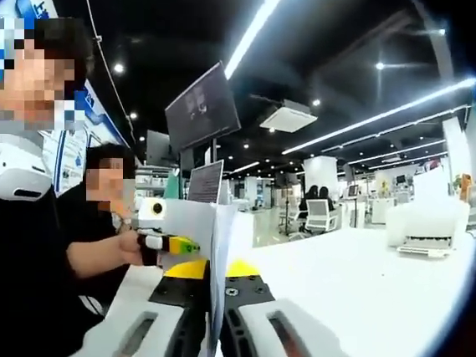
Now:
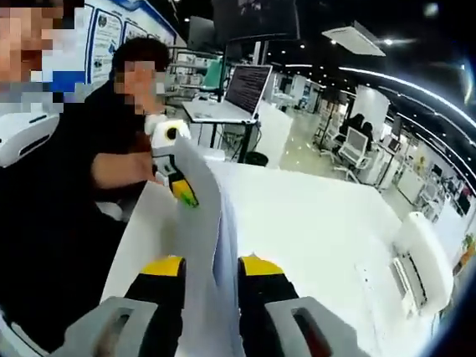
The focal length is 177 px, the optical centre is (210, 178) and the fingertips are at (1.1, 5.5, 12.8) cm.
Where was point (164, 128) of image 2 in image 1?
[149, 204]
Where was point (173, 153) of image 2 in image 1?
[160, 225]
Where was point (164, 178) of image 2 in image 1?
[157, 239]
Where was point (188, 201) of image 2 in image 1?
[189, 247]
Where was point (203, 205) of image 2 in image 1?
[202, 246]
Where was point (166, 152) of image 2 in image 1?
[152, 225]
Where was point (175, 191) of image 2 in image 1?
[172, 246]
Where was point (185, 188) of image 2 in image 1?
[183, 238]
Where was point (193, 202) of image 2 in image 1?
[195, 246]
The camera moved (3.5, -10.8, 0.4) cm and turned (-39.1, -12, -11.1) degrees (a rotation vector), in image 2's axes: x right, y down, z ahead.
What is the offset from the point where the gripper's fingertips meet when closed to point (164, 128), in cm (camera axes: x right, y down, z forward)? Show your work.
In image 1: (149, 204)
Lens distortion: small
Corrected for the turn = (149, 204) rotated by (39.1, 12, 11.1) degrees = (192, 64)
Shift in y = 64 - 128 = -64 px
Pixels from centre = 64 - 178 = -114 px
Depth = (focal length * move down - pixels from centre * move ahead) / shift = (177 * (-10.8) - (-114) * 0.4) / (-64) = (-1911.6 - (-45.6)) / (-64) = -1866 / (-64) = 29.2 cm
Right of the camera: about -8.1 cm
Down from the camera: about -8.8 cm
From the fingertips = (right, down, depth) - fingertips = (-8.1, -8.8, 29.2) - (1.1, 5.5, 12.8) = (-9.2, -14.3, 16.4) cm
Would closing now pinch that exact spot? no
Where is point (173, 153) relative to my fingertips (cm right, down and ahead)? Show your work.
In image 1: (160, 225)
Lens distortion: small
Corrected for the turn = (160, 225) rotated by (39.1, 12, 11.1) degrees = (201, 92)
Shift in y = 92 - 153 = -61 px
Pixels from centre = 92 - 178 = -86 px
Depth = (focal length * move down - pixels from centre * move ahead) / shift = (177 * (-10.8) - (-86) * 0.4) / (-61) = (-1911.6 - (-34.4)) / (-61) = -1877.2 / (-61) = 30.8 cm
Right of the camera: about -6.6 cm
Down from the camera: about -4.5 cm
From the fingertips = (right, down, depth) - fingertips = (-6.6, -4.5, 30.8) - (1.1, 5.5, 12.8) = (-7.7, -10.0, 18.0) cm
Would closing now pinch that exact spot? no
